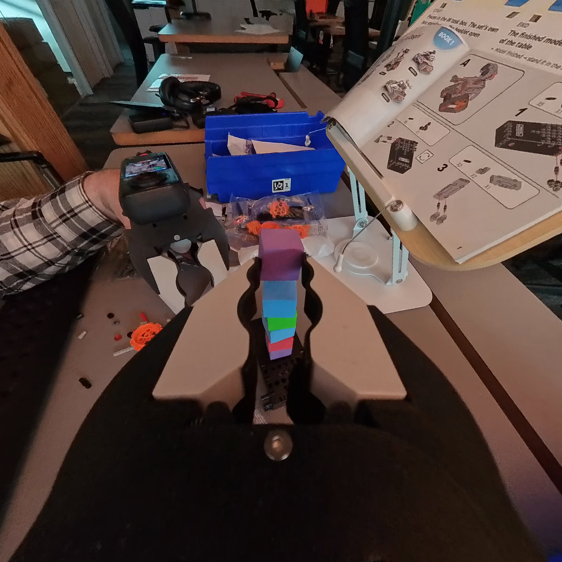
Q: Depth check: which is nearer the camera, the purple top block at (279, 258) or the open instruction booklet at (474, 145)?
A. the open instruction booklet
B. the purple top block
A: B.
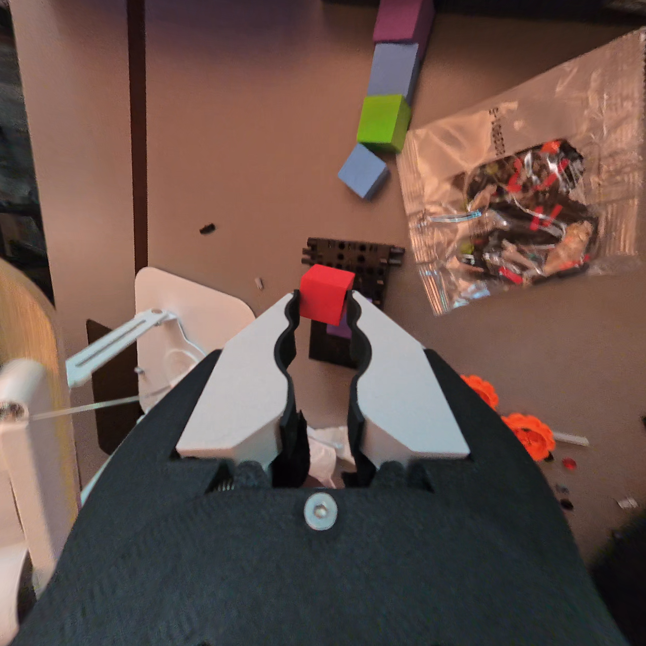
Q: Depth check: which is nearer the camera, pixel (164, 368) or the red cube at (325, 293)?
A. the red cube at (325, 293)
B. pixel (164, 368)
A: A.
